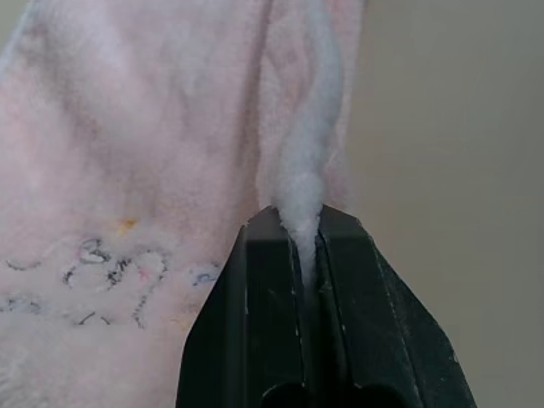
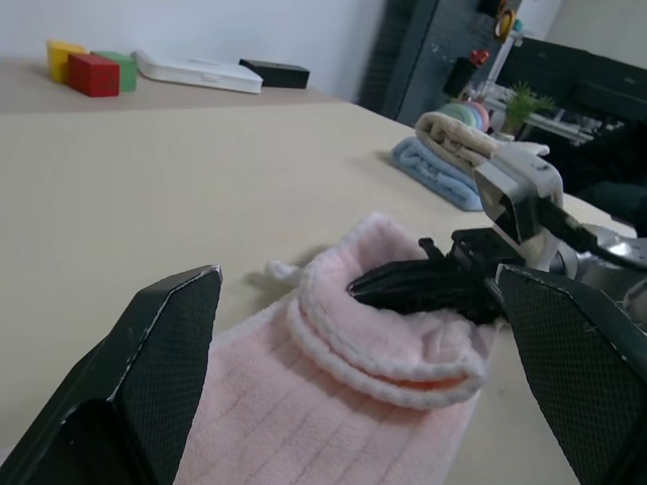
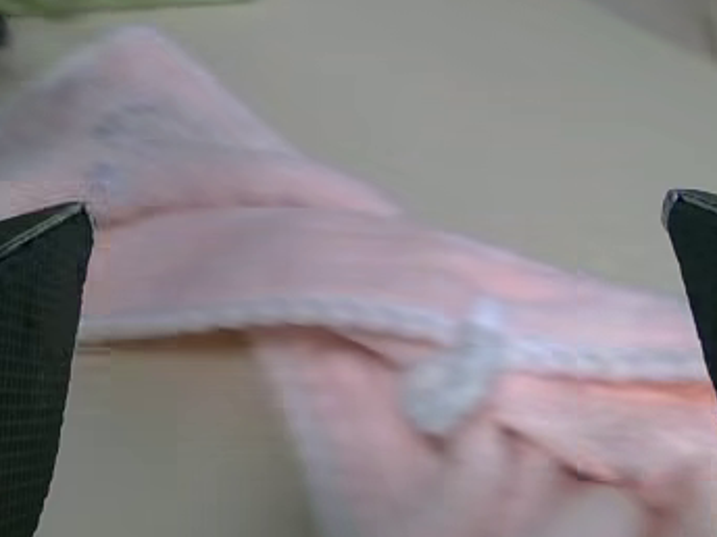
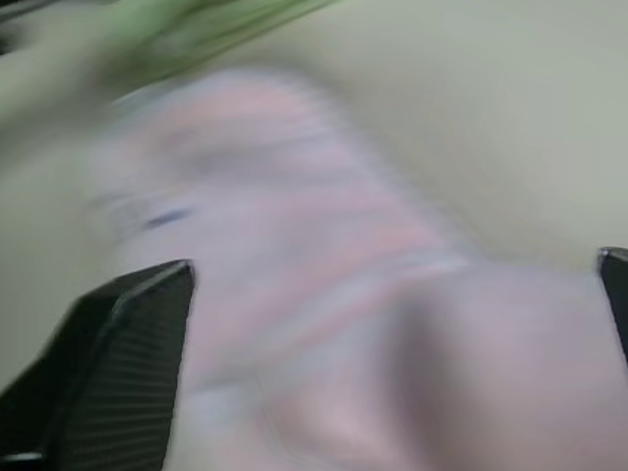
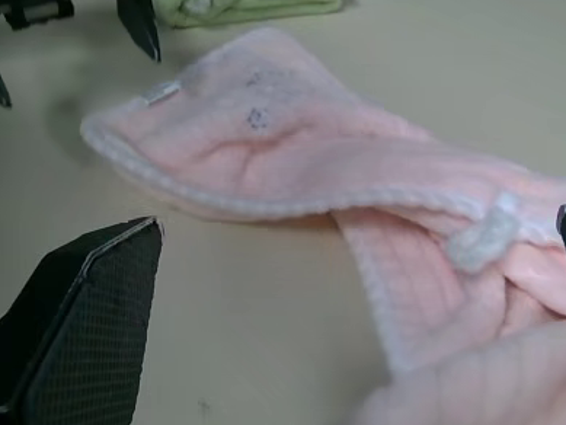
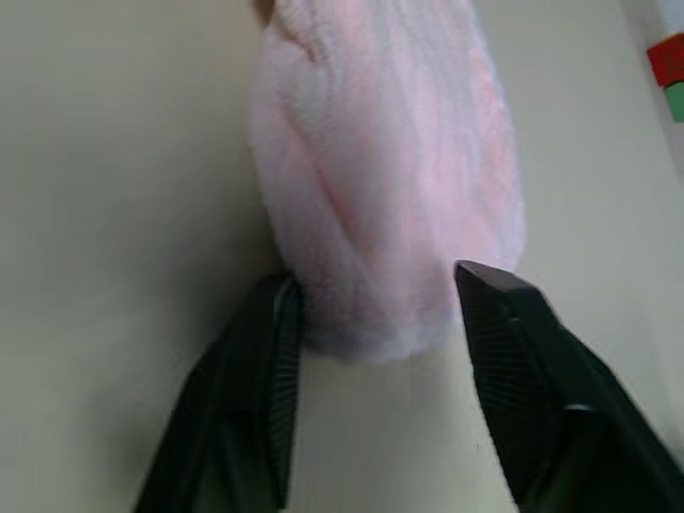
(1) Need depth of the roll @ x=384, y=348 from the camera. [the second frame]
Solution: 206mm
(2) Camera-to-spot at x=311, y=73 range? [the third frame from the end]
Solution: 340mm
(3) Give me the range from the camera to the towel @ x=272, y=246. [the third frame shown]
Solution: 260mm
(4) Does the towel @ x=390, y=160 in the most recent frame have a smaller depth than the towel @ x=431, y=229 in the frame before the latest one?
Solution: yes
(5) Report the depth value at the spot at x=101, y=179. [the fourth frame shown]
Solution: 320mm
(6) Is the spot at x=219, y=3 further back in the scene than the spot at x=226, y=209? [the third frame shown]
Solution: yes
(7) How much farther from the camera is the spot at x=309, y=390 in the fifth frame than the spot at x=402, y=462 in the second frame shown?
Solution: 39mm
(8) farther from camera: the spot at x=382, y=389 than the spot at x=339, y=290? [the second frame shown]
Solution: no
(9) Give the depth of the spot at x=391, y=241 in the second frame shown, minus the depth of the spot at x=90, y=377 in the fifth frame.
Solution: 219mm
